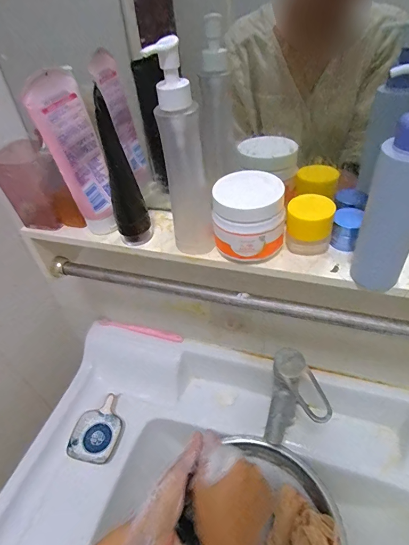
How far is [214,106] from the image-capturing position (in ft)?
1.312

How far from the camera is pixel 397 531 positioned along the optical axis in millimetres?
519

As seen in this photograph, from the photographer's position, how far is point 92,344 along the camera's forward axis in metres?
0.702

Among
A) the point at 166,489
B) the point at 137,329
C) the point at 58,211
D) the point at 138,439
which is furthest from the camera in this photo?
the point at 137,329

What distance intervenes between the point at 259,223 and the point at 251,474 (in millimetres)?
253

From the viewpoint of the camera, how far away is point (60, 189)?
1.347 feet

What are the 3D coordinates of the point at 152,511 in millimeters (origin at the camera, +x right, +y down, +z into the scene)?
(-51, 237, 349)

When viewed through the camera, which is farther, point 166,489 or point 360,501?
point 360,501

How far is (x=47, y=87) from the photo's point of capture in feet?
1.096

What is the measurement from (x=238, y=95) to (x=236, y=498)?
0.761 m

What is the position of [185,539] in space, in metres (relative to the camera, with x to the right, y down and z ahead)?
(-0.019, 0.272, 0.359)

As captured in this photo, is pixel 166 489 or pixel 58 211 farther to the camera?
pixel 58 211

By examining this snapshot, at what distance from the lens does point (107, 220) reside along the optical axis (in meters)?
0.420

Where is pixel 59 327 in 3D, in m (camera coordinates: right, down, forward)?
(-0.291, 0.111, 0.709)

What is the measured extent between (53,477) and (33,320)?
0.275m

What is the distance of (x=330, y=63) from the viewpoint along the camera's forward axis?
728mm

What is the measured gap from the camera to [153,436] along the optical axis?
0.641 m

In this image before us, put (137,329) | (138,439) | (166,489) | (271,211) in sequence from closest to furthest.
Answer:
(271,211)
(166,489)
(138,439)
(137,329)

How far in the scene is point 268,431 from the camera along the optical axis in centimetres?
51.9

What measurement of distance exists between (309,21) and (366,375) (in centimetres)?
68.4

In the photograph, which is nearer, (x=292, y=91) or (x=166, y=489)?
(x=166, y=489)

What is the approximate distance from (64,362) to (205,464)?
455 mm

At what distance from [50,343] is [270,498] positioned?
51.9 centimetres
